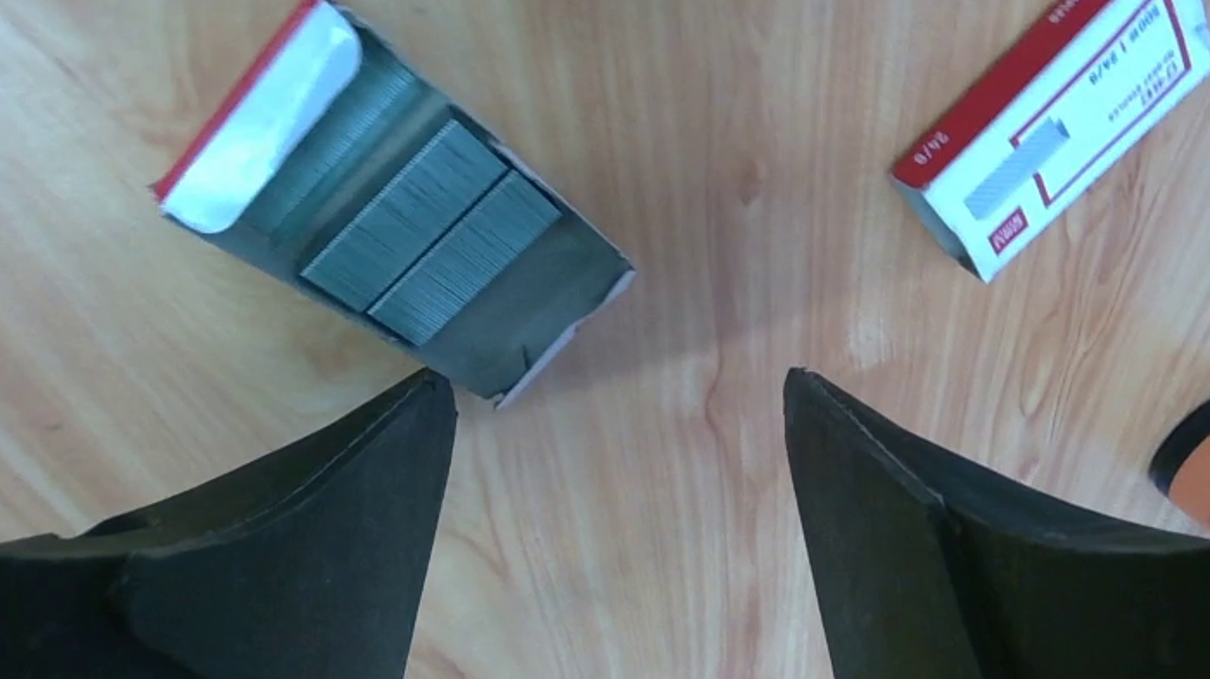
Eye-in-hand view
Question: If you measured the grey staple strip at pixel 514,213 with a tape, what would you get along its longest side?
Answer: Probably 3.6 cm.

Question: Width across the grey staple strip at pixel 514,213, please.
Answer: I'd put it at 1.2 cm.

